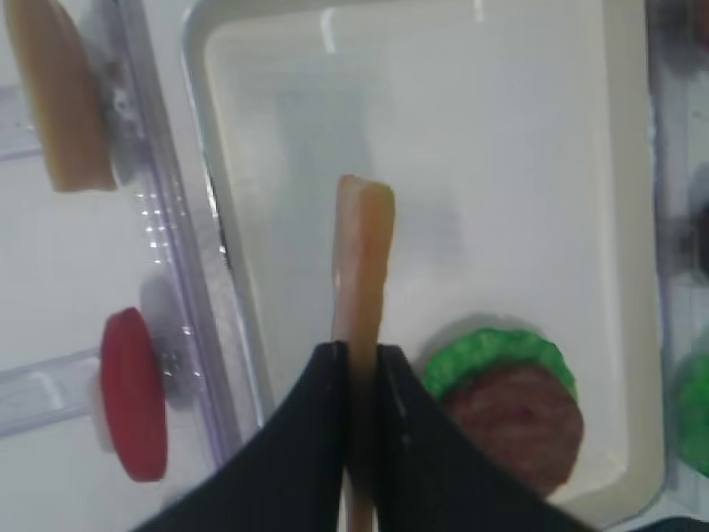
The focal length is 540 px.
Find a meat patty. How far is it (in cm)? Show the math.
Position in the image: (515, 410)
Edges: (483, 374), (569, 473)
Size in the image = √((569 − 483)² + (473 − 374)²) = 131 px
Physical size ≈ 7.9 cm
Distance from the camera = focal length × physical size / size in the image = 540 × 7.9 / 131 = 32.6 cm
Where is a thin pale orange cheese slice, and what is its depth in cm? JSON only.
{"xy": [60, 85], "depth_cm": 20.4}
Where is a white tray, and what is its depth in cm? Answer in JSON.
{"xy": [499, 111], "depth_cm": 31.7}
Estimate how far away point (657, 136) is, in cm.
34.0
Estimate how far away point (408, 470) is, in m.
0.073
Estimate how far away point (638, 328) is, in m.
0.351
